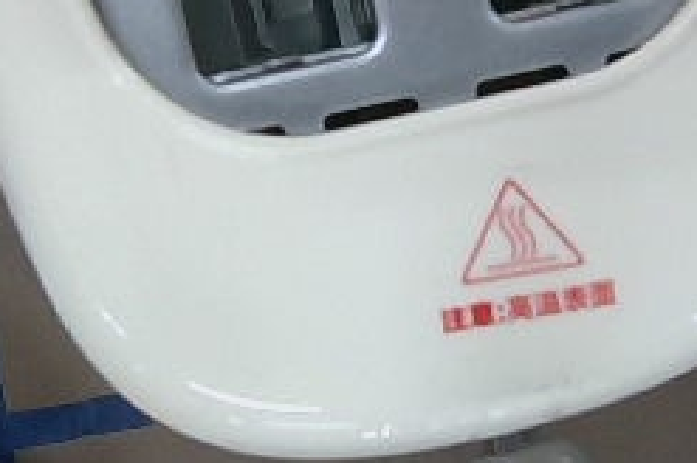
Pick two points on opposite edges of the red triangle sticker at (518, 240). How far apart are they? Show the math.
Physical span ~ 1.4 cm
Opposite edges: (509, 181), (524, 276)
Span in pixels = sqrt((524 - 509)**2 + (276 - 181)**2) = 96 px
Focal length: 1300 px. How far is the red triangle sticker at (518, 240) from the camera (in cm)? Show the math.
Distance = focal length * physical span / span in pixels = 1300 * 1.4 / 96 = 19.0 cm
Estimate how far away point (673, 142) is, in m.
0.186
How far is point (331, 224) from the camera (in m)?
0.183
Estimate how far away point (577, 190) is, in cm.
18.5
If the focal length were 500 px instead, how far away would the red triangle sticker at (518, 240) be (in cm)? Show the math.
Distance = focal length * physical span / span in pixels = 500 * 1.4 / 96 = 7.3 cm
